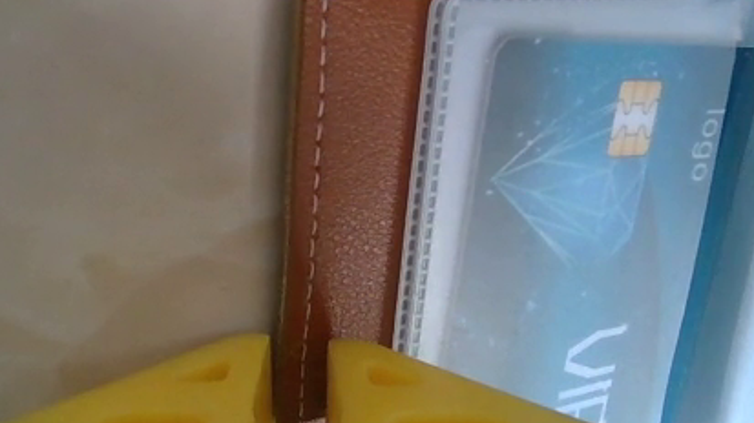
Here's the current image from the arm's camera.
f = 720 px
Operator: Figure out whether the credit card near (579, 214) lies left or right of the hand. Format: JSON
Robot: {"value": "right"}
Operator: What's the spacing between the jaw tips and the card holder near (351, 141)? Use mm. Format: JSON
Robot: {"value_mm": 32}
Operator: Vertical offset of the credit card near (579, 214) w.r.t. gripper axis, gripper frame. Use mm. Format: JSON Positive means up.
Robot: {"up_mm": 15}
